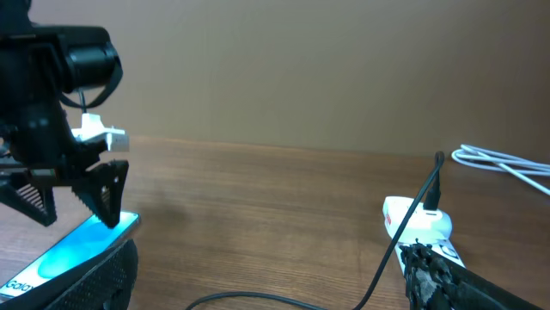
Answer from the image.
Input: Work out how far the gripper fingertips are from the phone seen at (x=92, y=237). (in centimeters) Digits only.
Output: 35.1
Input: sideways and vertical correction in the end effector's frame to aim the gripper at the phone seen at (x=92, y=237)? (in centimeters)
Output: left: 23.0 / down: 17.1
